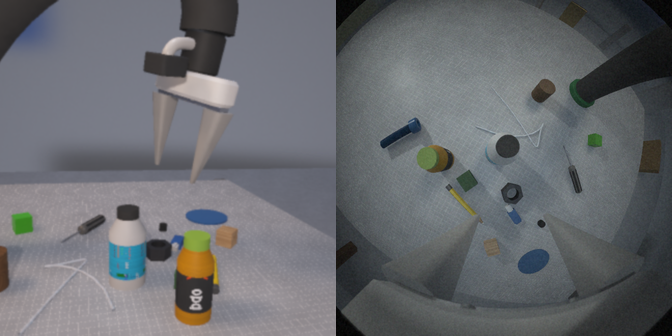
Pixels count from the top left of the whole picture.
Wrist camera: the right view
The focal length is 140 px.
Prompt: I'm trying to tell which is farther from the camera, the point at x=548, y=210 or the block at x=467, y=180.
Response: The point at x=548, y=210 is farther.

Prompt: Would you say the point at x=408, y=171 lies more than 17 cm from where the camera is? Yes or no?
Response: yes

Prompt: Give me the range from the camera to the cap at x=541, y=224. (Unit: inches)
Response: About 11.3 in.

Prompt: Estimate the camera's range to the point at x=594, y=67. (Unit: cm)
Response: Depth: 33.1 cm.

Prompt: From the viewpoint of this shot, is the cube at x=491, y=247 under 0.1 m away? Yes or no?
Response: no

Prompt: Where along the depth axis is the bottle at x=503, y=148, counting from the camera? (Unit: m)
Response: Estimated at 0.170 m.

